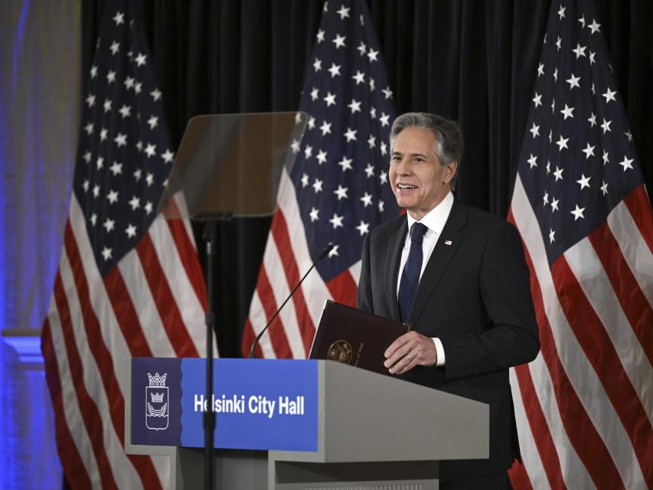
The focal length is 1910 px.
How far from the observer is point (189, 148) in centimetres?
727

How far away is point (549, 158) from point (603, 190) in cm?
41

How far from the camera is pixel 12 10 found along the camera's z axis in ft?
38.6

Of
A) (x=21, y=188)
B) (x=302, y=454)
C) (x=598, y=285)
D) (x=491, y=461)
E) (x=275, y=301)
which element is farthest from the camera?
(x=21, y=188)

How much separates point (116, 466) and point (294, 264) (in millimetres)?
1562

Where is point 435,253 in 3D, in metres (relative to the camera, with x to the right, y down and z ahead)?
(0.31, 0.02, 5.45)

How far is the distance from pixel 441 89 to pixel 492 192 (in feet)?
2.23

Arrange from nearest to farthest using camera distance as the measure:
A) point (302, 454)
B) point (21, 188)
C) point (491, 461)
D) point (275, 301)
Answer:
point (302, 454) → point (491, 461) → point (275, 301) → point (21, 188)

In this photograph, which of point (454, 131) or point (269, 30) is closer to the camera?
point (454, 131)

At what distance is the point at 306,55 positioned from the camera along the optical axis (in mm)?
10328

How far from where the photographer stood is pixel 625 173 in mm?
8041

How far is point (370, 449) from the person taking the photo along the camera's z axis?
161 inches

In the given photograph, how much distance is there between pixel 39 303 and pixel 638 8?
14.5ft

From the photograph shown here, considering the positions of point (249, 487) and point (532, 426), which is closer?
point (249, 487)

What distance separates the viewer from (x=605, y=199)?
26.6ft

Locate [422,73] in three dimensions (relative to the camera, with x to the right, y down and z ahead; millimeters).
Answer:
(493, -875, 9743)

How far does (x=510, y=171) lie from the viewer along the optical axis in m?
9.18

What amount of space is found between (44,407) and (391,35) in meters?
3.23

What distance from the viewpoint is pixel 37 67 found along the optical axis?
11.6 m

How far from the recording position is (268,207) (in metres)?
9.35

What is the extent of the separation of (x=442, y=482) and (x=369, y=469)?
71cm

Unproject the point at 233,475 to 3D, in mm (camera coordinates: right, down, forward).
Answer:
(-217, 540, 4457)

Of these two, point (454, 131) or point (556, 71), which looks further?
point (556, 71)
